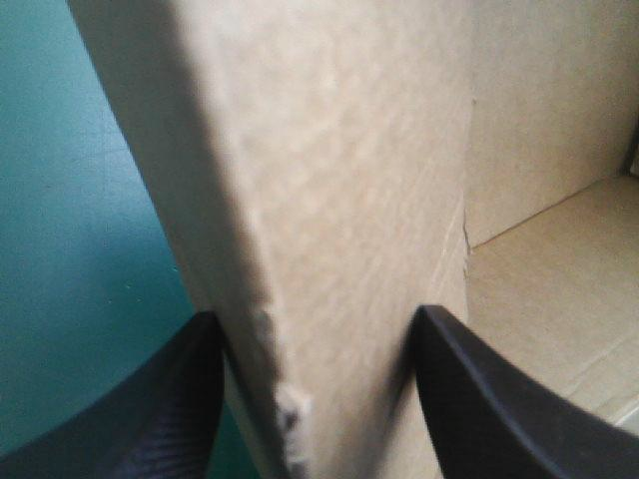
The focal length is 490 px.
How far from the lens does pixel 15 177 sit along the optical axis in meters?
0.303

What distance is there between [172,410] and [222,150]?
45 millimetres

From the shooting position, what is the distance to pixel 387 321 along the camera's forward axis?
0.106m

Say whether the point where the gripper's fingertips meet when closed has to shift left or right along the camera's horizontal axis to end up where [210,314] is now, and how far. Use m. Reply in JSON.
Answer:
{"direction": "left", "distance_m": 0.025}

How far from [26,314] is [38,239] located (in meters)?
0.045

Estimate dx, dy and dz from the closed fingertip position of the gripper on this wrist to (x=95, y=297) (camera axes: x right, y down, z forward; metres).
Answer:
(-0.138, 0.020, 0.188)

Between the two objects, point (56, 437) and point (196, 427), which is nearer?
point (56, 437)

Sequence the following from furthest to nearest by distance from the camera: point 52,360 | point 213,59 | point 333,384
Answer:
point 52,360 > point 333,384 > point 213,59

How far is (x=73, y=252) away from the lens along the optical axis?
307 mm

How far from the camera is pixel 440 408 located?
0.101 m

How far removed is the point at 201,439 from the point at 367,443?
1.43 inches

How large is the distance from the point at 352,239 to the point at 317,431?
3.6 cm

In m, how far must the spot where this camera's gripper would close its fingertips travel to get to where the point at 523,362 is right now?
0.129

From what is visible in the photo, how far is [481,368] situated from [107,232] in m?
0.282

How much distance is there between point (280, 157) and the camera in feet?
0.225

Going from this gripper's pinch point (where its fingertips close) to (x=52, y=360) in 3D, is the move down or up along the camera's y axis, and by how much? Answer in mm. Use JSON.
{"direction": "down", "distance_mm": 54}

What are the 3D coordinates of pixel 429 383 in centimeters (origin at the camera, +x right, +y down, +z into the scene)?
(2.5, 3.6, 10.7)

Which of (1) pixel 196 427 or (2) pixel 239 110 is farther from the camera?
(1) pixel 196 427

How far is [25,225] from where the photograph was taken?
30.1 centimetres

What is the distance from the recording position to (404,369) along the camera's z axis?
0.120 metres

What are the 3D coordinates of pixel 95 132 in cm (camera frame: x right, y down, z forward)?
(-14.4, -5.4, 32.5)

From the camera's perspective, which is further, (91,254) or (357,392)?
(91,254)

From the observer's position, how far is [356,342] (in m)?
0.095

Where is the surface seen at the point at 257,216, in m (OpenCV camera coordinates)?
(-0.008, 0.000, 0.069)

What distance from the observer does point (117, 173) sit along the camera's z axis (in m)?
0.325

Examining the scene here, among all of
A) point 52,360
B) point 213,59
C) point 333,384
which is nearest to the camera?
point 213,59
